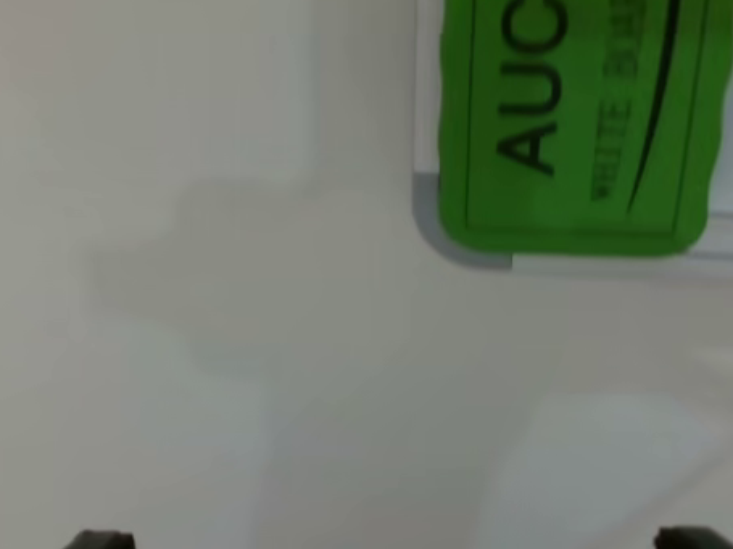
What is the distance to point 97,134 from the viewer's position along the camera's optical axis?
0.865 ft

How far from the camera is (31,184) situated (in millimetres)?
273

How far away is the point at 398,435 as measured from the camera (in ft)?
0.95

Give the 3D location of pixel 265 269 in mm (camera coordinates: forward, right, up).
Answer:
(273, -28, 1)

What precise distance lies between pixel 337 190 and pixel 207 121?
38 millimetres

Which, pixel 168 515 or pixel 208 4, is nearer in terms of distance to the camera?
pixel 208 4

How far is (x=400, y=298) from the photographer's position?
0.881 feet

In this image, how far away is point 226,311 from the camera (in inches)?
11.05

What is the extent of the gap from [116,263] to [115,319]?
0.02 m

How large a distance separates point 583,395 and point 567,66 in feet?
0.34

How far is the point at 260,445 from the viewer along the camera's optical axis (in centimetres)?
29.9

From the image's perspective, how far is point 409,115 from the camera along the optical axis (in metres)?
0.24

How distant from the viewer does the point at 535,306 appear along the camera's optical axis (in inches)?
10.33

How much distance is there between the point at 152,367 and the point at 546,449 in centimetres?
12.0

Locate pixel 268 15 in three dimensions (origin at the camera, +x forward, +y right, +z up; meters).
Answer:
(0.242, -0.024, 0.063)

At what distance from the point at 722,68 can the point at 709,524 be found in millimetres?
143

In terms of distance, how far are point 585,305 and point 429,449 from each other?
0.217ft

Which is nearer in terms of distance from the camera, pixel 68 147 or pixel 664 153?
pixel 664 153

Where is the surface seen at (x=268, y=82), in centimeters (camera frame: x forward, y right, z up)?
(25.0, -2.5, 4.8)

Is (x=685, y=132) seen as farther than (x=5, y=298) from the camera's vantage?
No

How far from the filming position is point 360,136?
250 millimetres
